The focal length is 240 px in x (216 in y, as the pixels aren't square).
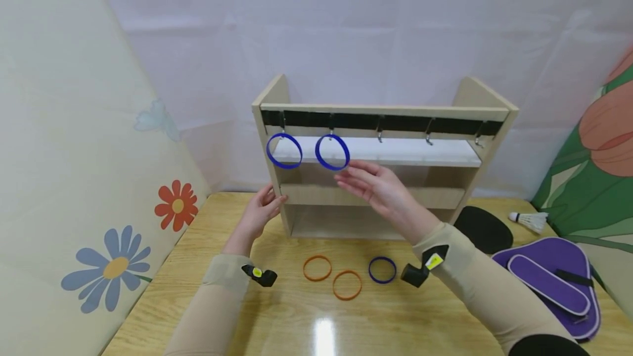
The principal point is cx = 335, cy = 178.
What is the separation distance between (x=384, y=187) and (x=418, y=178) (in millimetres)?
388

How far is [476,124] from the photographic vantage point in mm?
387

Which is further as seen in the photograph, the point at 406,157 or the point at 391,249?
the point at 391,249

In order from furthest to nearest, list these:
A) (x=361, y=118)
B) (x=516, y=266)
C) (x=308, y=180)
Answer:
(x=308, y=180)
(x=516, y=266)
(x=361, y=118)

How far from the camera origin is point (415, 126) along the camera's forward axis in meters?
0.394

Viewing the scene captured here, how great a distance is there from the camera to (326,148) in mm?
455

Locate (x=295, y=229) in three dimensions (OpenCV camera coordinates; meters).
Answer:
(-0.107, 0.152, 0.650)

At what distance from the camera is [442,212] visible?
0.543m

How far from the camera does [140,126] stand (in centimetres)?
52.3

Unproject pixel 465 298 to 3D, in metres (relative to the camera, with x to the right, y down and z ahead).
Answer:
(0.179, 0.181, 0.330)

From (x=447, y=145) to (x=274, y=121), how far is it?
0.360m

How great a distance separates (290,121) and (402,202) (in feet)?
0.734

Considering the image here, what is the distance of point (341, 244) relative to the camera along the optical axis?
2.031 ft

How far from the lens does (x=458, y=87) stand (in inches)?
21.16

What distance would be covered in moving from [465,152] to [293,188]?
364 mm

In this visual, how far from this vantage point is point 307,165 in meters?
0.710

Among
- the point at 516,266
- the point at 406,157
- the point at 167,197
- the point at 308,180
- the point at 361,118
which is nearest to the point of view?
the point at 361,118

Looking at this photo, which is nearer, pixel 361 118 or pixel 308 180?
pixel 361 118

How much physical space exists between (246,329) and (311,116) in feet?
1.503

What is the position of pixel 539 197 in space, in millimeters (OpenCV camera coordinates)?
(603, 61, 712)

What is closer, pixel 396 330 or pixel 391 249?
pixel 396 330

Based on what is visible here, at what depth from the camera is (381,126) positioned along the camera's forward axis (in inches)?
15.58

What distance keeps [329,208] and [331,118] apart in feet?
1.212
